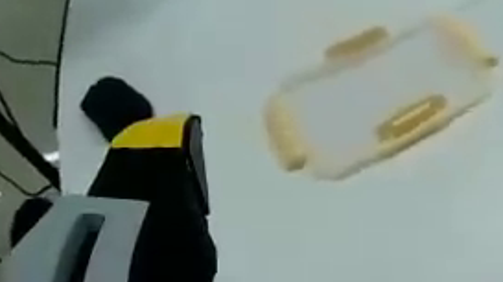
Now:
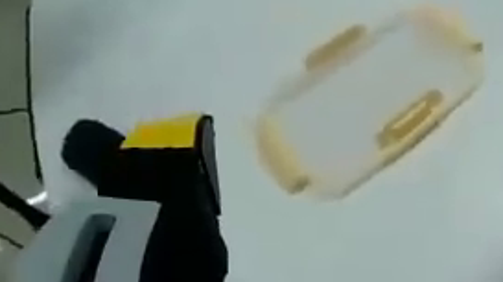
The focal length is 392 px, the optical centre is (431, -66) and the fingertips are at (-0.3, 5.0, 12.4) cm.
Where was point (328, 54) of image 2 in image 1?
[348, 49]
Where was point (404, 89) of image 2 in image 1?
[411, 91]
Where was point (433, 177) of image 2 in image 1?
[425, 176]
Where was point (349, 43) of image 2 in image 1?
[367, 43]
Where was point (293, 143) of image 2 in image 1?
[297, 124]
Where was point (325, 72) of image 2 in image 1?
[340, 66]
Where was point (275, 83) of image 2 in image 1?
[292, 68]
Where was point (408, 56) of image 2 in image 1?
[422, 61]
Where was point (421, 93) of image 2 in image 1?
[425, 95]
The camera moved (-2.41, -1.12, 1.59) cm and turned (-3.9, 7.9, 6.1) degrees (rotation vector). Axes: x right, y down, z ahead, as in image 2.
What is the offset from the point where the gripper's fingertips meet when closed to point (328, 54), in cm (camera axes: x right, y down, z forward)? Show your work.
In image 1: (348, 49)
Lens distortion: too large to triangulate
Depth by eye ≈ 31.7 cm
Right of the camera ≈ -8.8 cm
Down from the camera ≈ 10.3 cm
Offset = (right, down, depth) - fingertips = (-8.8, 10.3, 31.7) - (-0.3, 5.0, 12.4) = (-8.5, 5.3, 19.3) cm
If I closed now, would that point be between the fingertips? no
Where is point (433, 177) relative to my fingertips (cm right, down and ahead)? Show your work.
In image 1: (425, 176)
Lens distortion: significant, but it mostly cancels in the depth
Without the rotation = (425, 176) rotated by (3.9, -7.9, -6.1) degrees = (396, 144)
Shift in x = 396 - 433 = -37 px
Pixels from centre = 396 - 431 = -35 px
Depth = (focal length * move right - pixels from centre * move ahead) / shift = (392 * (-2.41) - (-35) * 1.59) / (-37) = (-944.72 - (-55.65)) / (-37) = -889.07 / (-37) = 24.0 cm
Right of the camera ≈ 0.1 cm
Down from the camera ≈ 17.3 cm
Offset = (right, down, depth) - fingertips = (0.1, 17.3, 24.0) - (-0.3, 5.0, 12.4) = (0.4, 12.3, 11.6) cm
If I closed now, would that point be between the fingertips? no
